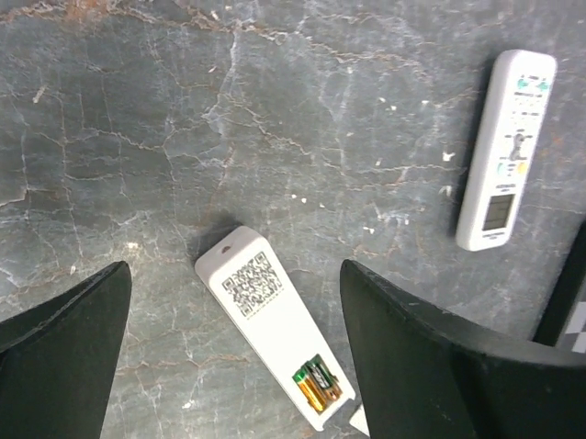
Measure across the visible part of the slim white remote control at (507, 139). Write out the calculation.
Physical size: about 12.9 cm
Edge pixels: (481, 249), (528, 52)
Apparent size = sqrt((528 - 481)^2 + (249 - 52)^2) = 203 px
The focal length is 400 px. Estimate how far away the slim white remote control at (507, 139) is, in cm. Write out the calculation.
Depth = focal length * physical size / apparent size = 400 * 12.9 / 203 = 25.4 cm
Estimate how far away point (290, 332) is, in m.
0.214
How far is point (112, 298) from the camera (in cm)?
12.6
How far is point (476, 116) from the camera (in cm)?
26.6
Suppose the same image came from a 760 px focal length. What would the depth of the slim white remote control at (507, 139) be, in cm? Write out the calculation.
Depth = focal length * physical size / apparent size = 760 * 12.9 / 203 = 48.3 cm
